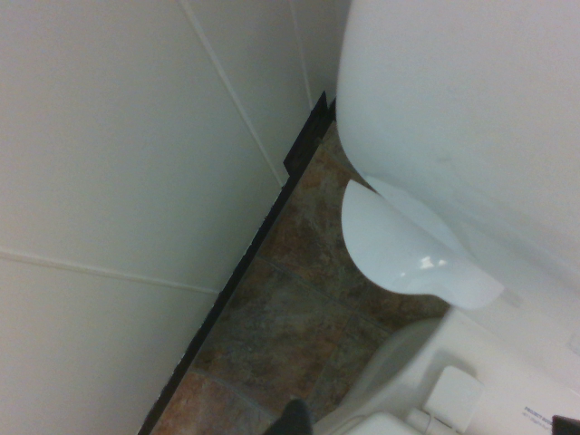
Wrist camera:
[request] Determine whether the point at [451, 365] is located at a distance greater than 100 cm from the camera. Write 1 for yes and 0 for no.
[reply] 0
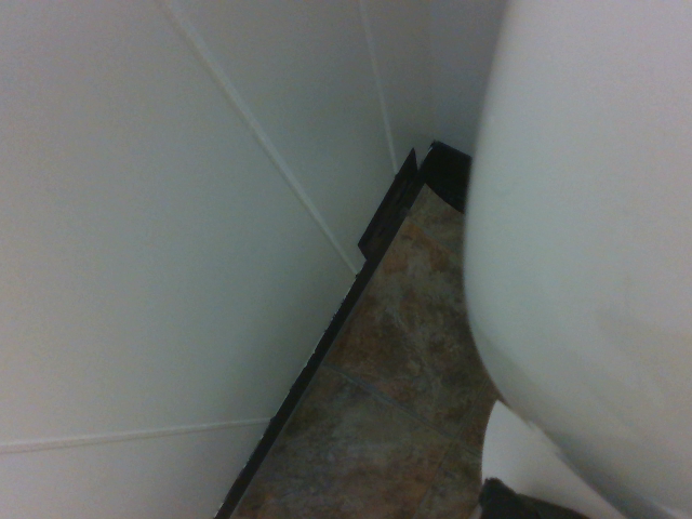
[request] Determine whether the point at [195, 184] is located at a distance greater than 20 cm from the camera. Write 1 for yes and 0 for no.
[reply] 1
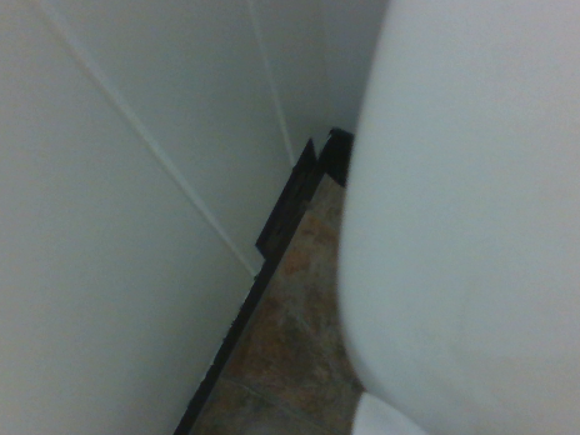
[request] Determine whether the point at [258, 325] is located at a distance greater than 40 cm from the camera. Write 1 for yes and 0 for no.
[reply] 1
